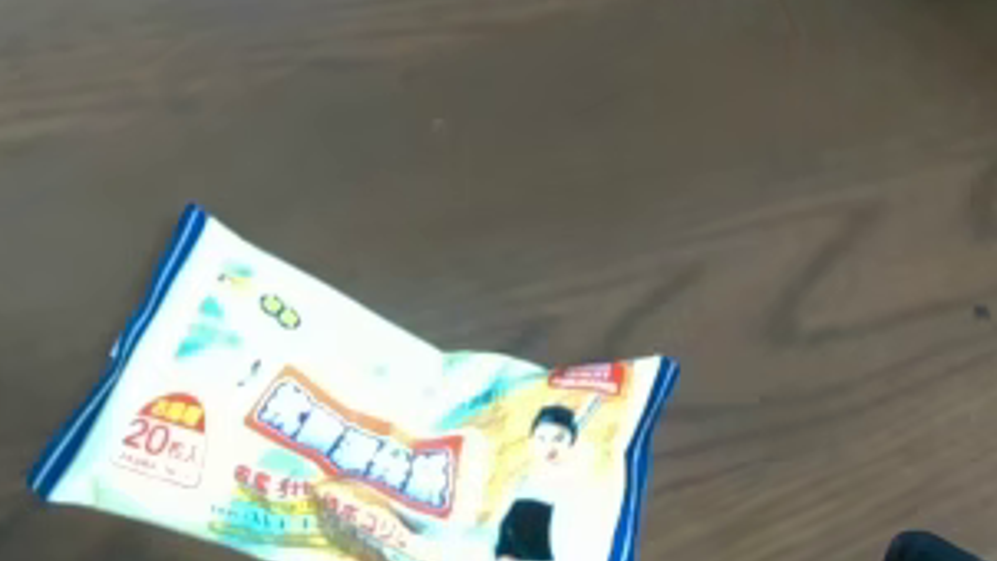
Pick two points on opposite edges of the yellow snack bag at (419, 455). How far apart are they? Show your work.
True span ≈ 21.9 cm
Endpoints: (125, 333), (631, 543)
Span in pixels = √((631 - 125)² + (543 - 333)²) = 548 px
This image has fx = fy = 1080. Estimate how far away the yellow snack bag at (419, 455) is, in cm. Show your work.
Depth = focal length × true span / span in pixels = 1080 × 21.9 / 548 = 43.2 cm
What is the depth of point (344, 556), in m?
0.403
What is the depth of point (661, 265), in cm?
50.4
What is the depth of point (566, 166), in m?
0.539
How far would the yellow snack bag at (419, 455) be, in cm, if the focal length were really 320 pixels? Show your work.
Depth = focal length × true span / span in pixels = 320 × 21.9 / 548 = 12.8 cm
